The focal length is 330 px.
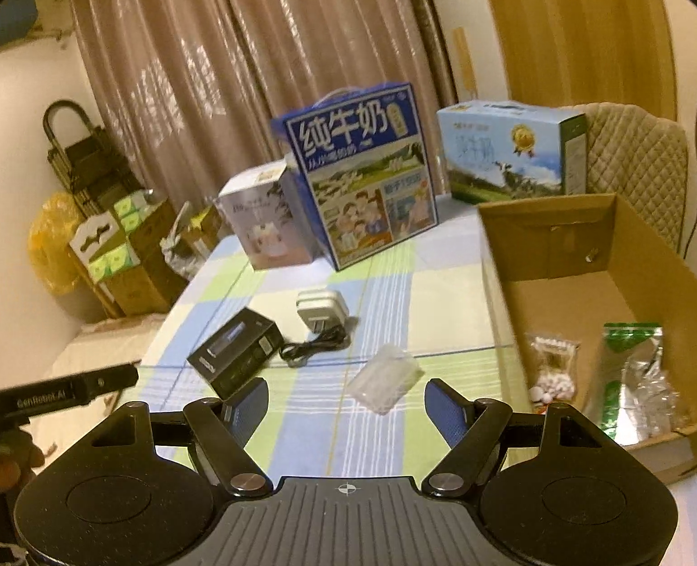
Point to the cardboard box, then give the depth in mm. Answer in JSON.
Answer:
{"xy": [619, 280], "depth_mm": 371}

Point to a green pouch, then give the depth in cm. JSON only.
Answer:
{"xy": [630, 375], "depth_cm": 23.3}

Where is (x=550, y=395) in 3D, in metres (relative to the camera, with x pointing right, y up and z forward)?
(0.204, -0.110, 0.285)

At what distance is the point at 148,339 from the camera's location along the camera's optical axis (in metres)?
1.113

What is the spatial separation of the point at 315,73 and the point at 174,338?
1.289 meters

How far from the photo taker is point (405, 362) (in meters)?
0.403

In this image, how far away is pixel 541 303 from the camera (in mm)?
406

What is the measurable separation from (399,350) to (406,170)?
31.4cm

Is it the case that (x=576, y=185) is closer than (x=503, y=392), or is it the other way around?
(x=503, y=392)

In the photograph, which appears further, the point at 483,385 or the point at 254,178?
the point at 254,178

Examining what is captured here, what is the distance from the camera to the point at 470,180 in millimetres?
637

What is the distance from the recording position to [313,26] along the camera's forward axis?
1.187 metres

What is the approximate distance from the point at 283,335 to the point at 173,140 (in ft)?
5.262

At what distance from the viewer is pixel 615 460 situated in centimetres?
5.0

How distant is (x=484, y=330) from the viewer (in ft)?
1.333

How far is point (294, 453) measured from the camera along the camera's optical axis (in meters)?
0.338

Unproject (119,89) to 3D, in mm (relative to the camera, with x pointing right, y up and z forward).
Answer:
(-1303, 1144, 1381)

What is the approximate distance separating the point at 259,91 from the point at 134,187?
1.029 metres

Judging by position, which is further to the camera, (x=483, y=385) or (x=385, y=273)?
(x=385, y=273)
